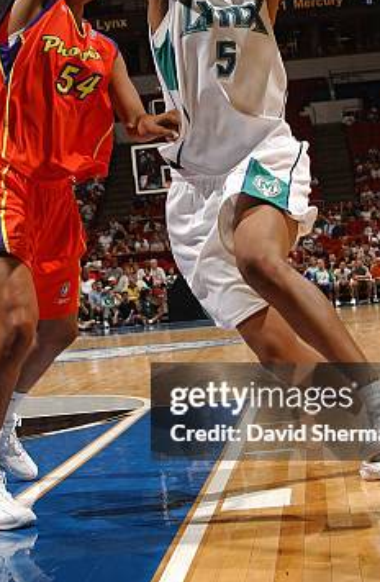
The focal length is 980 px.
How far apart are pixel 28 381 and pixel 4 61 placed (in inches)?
56.2

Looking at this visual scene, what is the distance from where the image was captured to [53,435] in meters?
5.87

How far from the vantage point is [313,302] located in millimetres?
3248

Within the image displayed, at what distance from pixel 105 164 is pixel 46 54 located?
0.52m

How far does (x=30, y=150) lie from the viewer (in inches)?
149

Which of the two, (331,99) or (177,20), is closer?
(177,20)

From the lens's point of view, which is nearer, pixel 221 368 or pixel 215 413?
pixel 215 413

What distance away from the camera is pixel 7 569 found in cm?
293

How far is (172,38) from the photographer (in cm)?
356

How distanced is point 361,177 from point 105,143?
2567 cm

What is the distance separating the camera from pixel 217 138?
353cm

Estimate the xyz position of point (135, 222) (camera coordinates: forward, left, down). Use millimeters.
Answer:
(26866, 1494, -1878)

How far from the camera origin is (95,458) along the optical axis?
16.2ft

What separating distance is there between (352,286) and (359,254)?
1095 millimetres

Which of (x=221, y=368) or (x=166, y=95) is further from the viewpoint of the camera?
(x=221, y=368)

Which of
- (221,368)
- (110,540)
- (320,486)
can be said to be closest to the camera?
(110,540)

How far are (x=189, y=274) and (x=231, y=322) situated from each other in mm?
248

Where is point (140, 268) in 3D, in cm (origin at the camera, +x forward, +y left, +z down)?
(2165, 109, -51)

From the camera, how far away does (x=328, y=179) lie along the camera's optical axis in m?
29.9

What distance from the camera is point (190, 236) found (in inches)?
143

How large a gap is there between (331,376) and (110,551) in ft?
3.08

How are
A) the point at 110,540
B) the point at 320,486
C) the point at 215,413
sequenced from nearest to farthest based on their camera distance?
1. the point at 110,540
2. the point at 320,486
3. the point at 215,413

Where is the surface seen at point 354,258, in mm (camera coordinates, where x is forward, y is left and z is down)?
(21162, -3563, -707)
